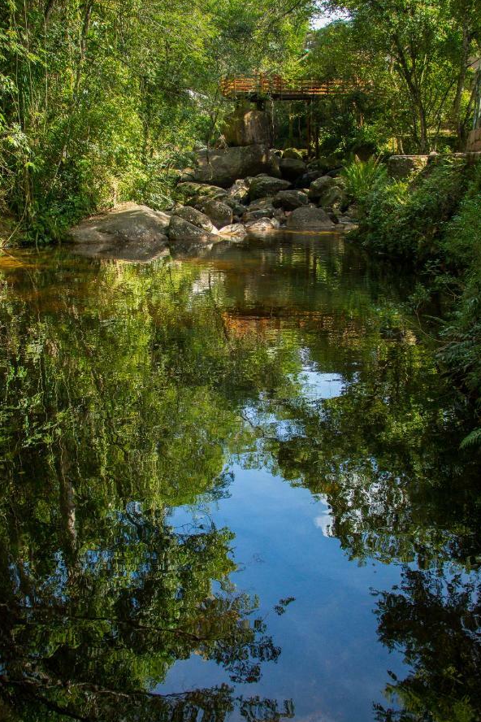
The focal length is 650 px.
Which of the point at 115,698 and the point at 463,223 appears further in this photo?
the point at 463,223

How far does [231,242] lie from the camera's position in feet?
57.7

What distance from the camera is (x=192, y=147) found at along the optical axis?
2329cm

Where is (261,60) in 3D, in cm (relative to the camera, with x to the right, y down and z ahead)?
(59, -854, 1840)

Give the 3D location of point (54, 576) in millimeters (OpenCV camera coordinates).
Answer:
(-759, 879, 2641)

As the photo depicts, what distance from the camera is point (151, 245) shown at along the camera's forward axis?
1635cm

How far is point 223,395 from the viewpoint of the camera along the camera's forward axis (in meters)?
4.87

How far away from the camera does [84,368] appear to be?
18.0 ft

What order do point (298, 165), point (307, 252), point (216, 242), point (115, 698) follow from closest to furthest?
point (115, 698) < point (307, 252) < point (216, 242) < point (298, 165)

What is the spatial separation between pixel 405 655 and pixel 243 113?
105ft

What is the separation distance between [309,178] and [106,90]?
1406 centimetres

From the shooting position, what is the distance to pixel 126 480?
3478mm

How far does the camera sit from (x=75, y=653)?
7.31ft

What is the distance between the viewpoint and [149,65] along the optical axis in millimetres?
17307

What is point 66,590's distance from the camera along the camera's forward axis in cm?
255

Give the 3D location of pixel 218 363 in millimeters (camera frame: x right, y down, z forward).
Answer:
(-200, 18, 5773)

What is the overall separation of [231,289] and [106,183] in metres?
8.57

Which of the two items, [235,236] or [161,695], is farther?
[235,236]

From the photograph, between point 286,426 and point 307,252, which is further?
point 307,252

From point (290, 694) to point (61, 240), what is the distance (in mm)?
15058

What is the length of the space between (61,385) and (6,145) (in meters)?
8.42

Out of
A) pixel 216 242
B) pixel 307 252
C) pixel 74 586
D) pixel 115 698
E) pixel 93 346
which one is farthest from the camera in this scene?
pixel 216 242

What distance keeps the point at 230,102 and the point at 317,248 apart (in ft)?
60.1
